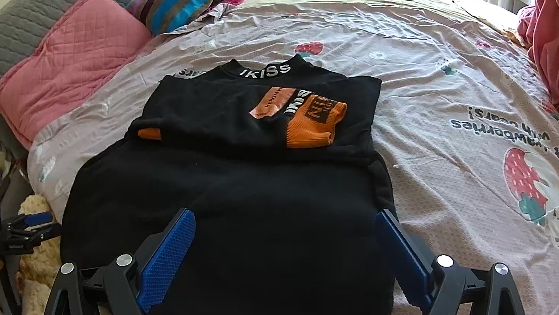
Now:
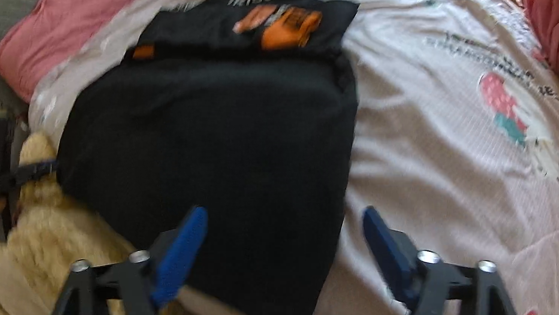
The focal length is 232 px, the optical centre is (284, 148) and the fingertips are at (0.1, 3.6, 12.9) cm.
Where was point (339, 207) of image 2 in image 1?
out of view
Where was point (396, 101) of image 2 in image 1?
[435, 218]
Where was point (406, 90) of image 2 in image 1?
[444, 203]
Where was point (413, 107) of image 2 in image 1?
[451, 223]
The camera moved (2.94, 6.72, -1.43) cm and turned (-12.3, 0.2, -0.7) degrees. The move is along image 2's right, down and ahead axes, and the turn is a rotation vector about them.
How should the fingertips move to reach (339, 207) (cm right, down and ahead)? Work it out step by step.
Match in image 1: out of view, so can't triangulate
Depth by eye ≈ 14.5 cm
Right of the camera ≈ 3.6 cm
Down from the camera ≈ 3.8 cm
From the fingertips = (right, down, depth) - fingertips = (3.6, 3.8, 14.5) - (0.1, 3.6, 12.9) = (3.5, 0.2, 1.6) cm
Between the fingers? maybe
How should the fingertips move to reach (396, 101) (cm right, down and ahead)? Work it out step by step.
Match in image 1: (435, 218)
Lens distortion: too large to triangulate
Depth by eye ≈ 18.6 cm
Right of the camera ≈ 9.9 cm
Down from the camera ≈ -4.2 cm
From the fingertips = (right, down, depth) - fingertips = (9.9, -4.2, 18.6) - (0.1, 3.6, 12.9) = (9.8, -7.8, 5.7) cm
Between the fingers? no
